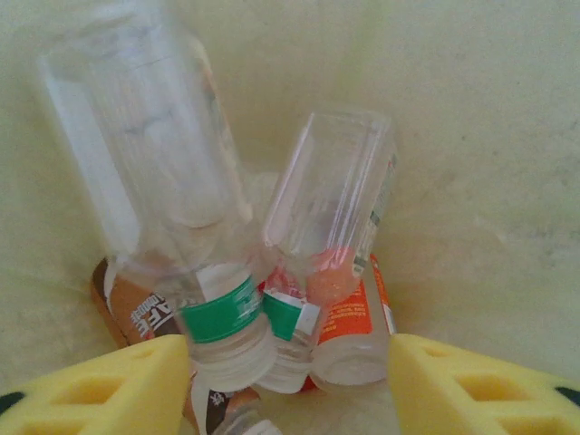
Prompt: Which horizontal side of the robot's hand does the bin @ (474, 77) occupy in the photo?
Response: right

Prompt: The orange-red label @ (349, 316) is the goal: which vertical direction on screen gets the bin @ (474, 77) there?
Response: down

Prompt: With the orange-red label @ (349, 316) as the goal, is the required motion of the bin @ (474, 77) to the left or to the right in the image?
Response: left

